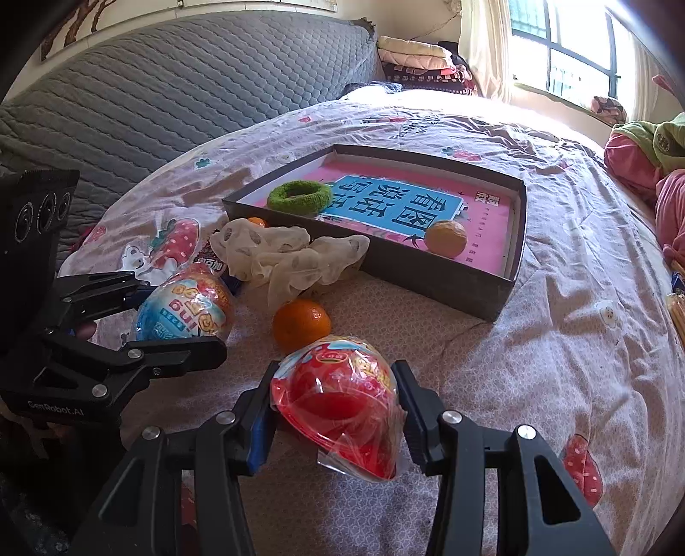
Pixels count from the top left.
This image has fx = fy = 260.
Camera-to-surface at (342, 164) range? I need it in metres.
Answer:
It's roughly 0.380 metres from the lens.
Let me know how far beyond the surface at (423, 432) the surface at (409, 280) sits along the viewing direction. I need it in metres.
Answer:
About 0.114 metres further away.
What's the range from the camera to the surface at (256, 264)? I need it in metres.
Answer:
Roughly 0.140 metres from the viewpoint.
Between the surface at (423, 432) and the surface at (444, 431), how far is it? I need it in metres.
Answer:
About 0.007 metres apart.
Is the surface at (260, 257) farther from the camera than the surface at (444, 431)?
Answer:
Yes
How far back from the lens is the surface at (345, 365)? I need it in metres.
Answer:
Close to 0.087 metres.
